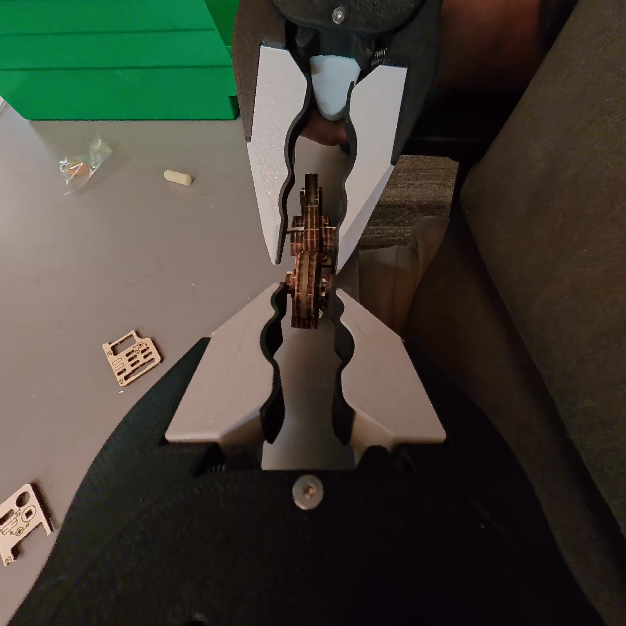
Q1. Camera-to-spot at [469, 193] range? (in inches) Use a full sentence.
A1. The scene depth at the spot at [469, 193] is 6 in.

Q2. At what distance from the camera does the spot at [513, 178] appear? (in inches) Use a full sentence.
A2. The distance from the camera to the spot at [513, 178] is 5 in.

Q3. For the spot at [500, 312] and the spot at [337, 390], whose distance to the camera is larger? Use a full sentence.
A3. Checking the spot at [500, 312] against the spot at [337, 390], the farther from the camera turns out to be the spot at [500, 312].

